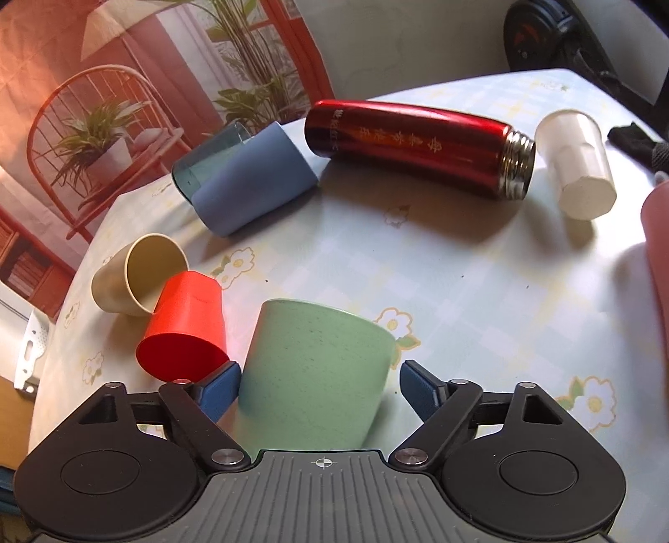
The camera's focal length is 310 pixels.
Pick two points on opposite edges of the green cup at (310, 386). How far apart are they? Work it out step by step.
True size ≈ 6.0 cm
Edges: (244, 367), (378, 406)
Size in pixels = √((378 - 244)² + (406 - 367)²) = 140 px
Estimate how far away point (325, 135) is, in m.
0.26
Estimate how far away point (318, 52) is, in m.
0.80
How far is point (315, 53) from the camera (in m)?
0.80
